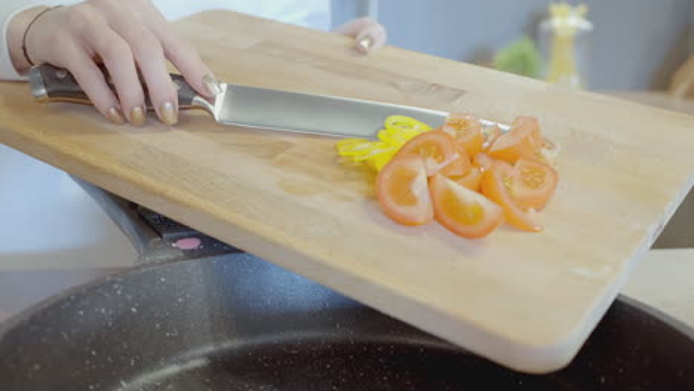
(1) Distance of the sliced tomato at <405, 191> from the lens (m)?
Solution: 0.832 m.
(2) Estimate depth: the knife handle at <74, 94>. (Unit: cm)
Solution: 95.8 cm.
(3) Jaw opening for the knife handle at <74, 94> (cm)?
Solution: 2.9 cm.
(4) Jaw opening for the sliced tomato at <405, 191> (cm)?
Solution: 3.2 cm.
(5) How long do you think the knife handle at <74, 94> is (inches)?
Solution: 4.9 in.
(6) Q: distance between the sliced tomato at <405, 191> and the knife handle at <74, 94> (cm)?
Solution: 27.6 cm.
